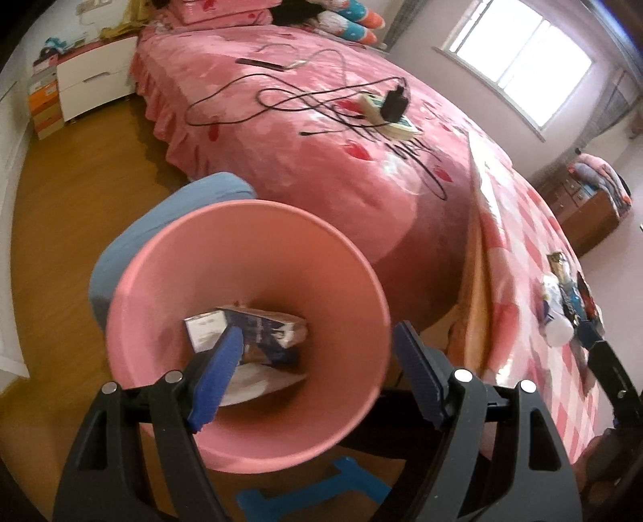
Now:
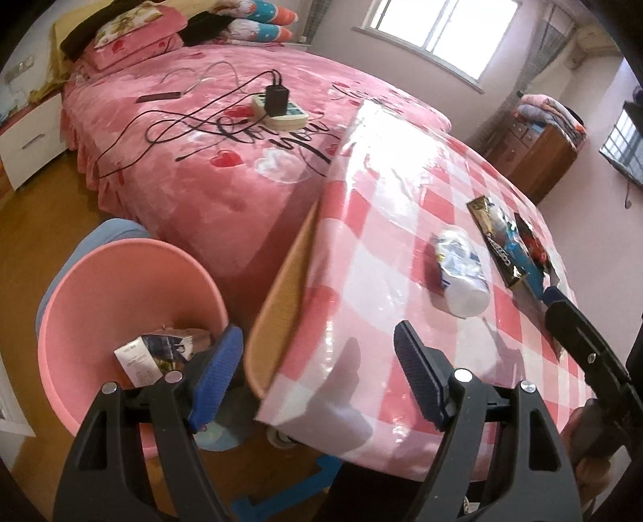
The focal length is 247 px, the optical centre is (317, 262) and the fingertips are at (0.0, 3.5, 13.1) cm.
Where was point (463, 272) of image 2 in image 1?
[557, 311]
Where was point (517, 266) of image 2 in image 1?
[577, 316]
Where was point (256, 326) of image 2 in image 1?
[469, 329]
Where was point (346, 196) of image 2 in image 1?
[503, 231]
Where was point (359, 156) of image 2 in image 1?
[493, 194]
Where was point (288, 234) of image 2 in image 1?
[420, 245]
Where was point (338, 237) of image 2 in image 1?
[511, 265]
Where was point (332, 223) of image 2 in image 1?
[506, 253]
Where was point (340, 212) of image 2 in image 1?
[505, 244]
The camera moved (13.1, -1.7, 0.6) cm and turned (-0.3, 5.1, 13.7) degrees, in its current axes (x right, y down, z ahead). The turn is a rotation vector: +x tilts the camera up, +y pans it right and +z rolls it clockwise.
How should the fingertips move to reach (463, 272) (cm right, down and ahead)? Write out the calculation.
Same point in image 1: (557, 311)
Lens distortion: too large to triangulate
Depth by eye ~ 18.7 cm
Right of the camera ~ 12.6 cm
Down from the camera ~ 0.8 cm
Offset = (right, down, depth) - fingertips = (12.6, 0.8, 18.7) - (0.0, 3.5, 13.1) = (12.6, -2.7, 5.6) cm
Between the fingers? no
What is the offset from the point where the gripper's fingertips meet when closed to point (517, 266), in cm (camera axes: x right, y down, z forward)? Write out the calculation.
Same point in image 1: (577, 316)
Lens distortion: too large to triangulate
Depth by eye ~ 22.8 cm
Right of the camera ~ 24.4 cm
Down from the camera ~ 0.5 cm
Offset = (right, down, depth) - fingertips = (24.4, 0.5, 22.8) - (0.0, 3.5, 13.1) = (24.4, -3.0, 9.7) cm
Between the fingers? no
